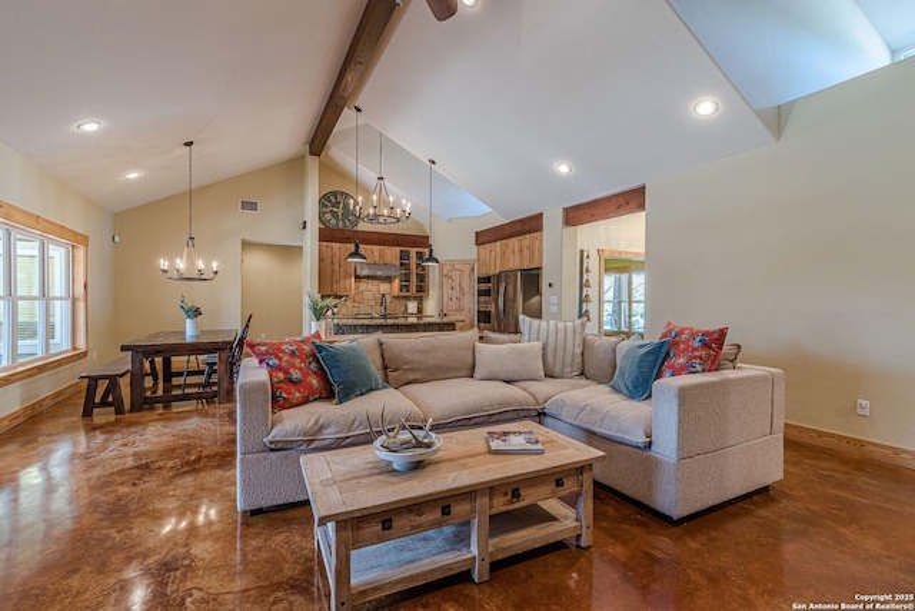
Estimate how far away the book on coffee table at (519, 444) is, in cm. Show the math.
Endpoints: (487, 442), (540, 442)
Physical span: about 25.8 cm
Span in pixels = 540 - 487 = 53 px
Focal length: about 410 px
Distance = focal length * physical span / span in pixels = 410 * 25.8 / 53 = 199.6 cm
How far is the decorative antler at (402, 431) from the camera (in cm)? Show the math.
Endpoints: (366, 421), (434, 442)
Physical span: about 30.9 cm
Span in pixels = sqrt((434 - 366)^2 + (442 - 421)^2) = 71 px
Distance = focal length * physical span / span in pixels = 410 * 30.9 / 71 = 178.4 cm
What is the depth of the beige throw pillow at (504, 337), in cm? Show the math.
Endpoints: (481, 336), (522, 340)
Physical span: about 36.7 cm
Span in pixels = sqrt((522 - 481)^2 + (340 - 336)^2) = 41 px
Distance = focal length * physical span / span in pixels = 410 * 36.7 / 41 = 367.0 cm
